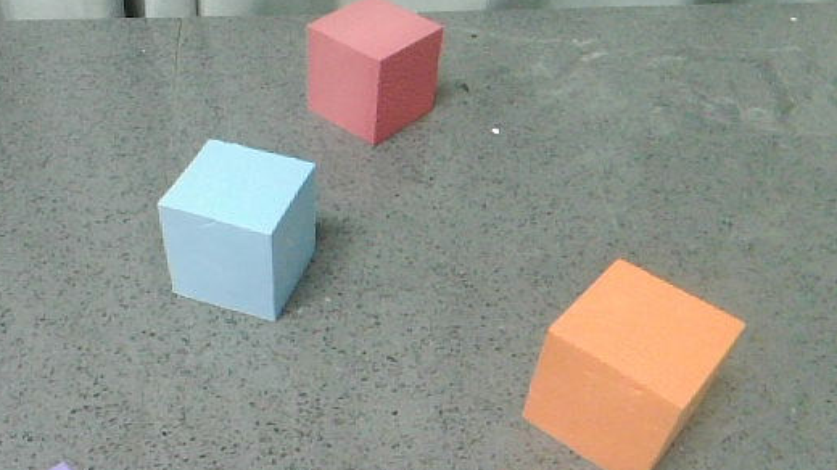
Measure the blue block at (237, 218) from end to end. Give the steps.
Actual size ≈ 8.2 cm
Edge pixels: (216, 304), (255, 150)
Apparent size = √((255 − 216)² + (304 − 150)²) = 159 px
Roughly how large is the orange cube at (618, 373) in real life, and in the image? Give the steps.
Actual size ≈ 8.4 cm
Edge pixels: (573, 450), (672, 285)
Apparent size = √((672 − 573)² + (450 − 285)²) = 192 px
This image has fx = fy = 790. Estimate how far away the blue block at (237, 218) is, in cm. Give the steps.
Depth = focal length × actual size / apparent size = 790 × 8.2 / 159 = 40.7 cm
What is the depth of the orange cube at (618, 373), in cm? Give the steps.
Depth = focal length × actual size / apparent size = 790 × 8.4 / 192 = 34.6 cm
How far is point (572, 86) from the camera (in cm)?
56.4
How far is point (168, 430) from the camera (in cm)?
36.9
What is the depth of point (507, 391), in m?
0.39
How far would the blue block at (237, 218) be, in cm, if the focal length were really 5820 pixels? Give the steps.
Depth = focal length × actual size / apparent size = 5820 × 8.2 / 159 = 300.2 cm
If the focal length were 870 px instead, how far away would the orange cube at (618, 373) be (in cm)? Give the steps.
Depth = focal length × actual size / apparent size = 870 × 8.4 / 192 = 38.1 cm
